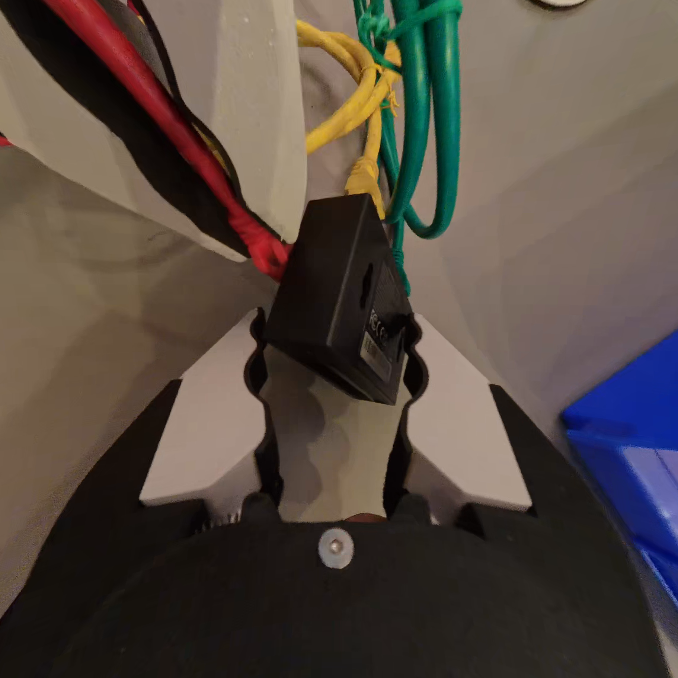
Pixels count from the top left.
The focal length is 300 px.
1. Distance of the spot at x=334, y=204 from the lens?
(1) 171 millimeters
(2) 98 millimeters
2
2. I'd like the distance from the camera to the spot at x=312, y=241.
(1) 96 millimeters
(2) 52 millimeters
1
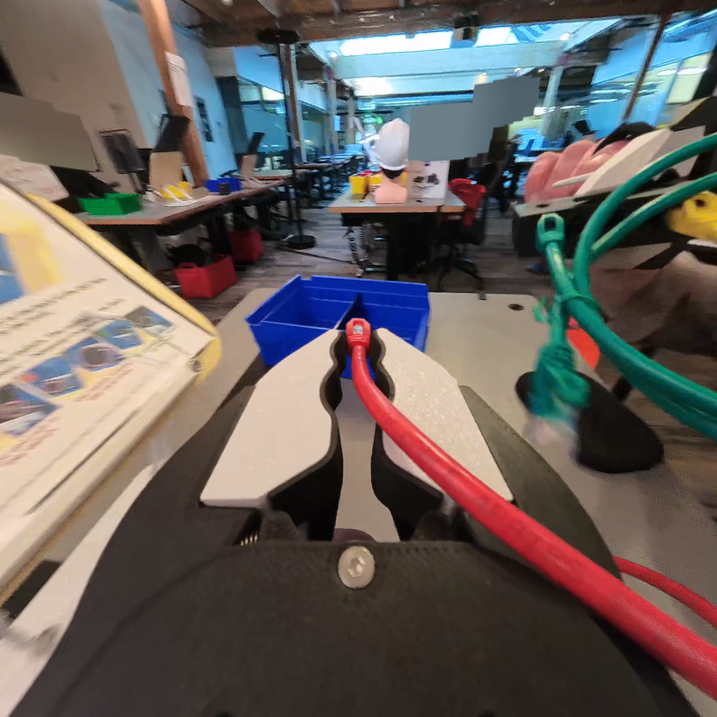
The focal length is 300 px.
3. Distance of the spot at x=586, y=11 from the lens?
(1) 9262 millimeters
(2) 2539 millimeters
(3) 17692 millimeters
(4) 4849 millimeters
4
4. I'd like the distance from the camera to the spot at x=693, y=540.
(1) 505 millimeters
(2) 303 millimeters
2
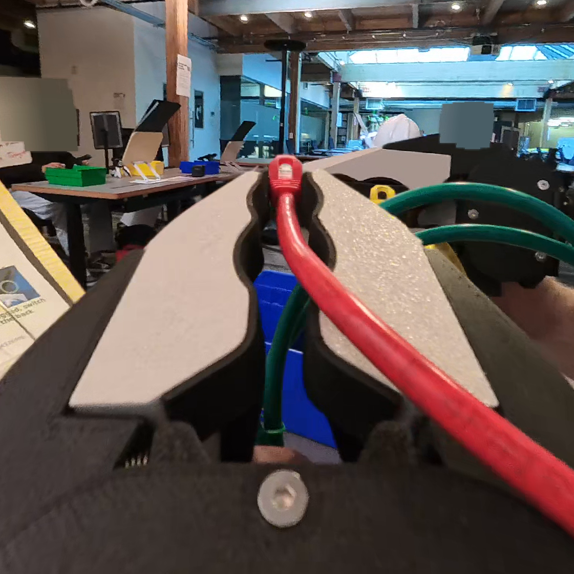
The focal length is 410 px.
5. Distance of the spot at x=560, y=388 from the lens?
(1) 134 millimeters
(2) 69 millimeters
2
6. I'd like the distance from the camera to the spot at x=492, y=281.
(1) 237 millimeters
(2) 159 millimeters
1
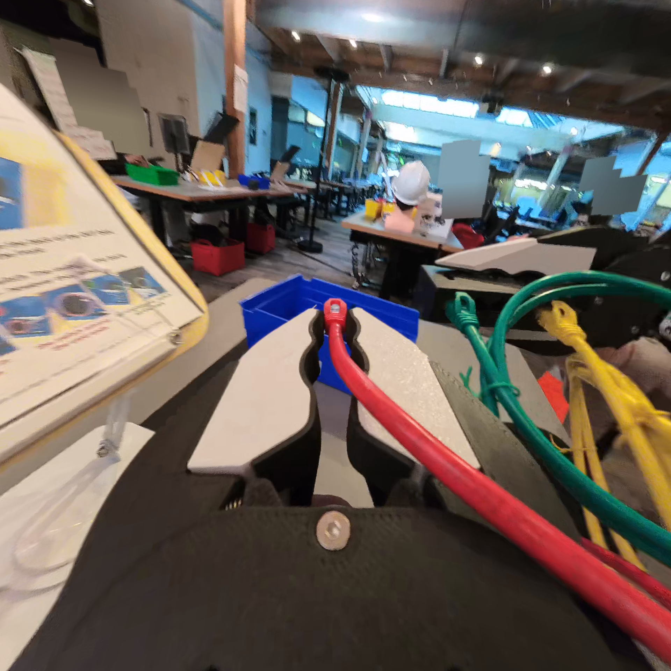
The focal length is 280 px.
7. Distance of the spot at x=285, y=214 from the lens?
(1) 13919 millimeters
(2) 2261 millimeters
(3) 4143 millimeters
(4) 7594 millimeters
3
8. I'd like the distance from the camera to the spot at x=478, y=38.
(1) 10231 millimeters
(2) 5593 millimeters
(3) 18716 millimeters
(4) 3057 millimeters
4
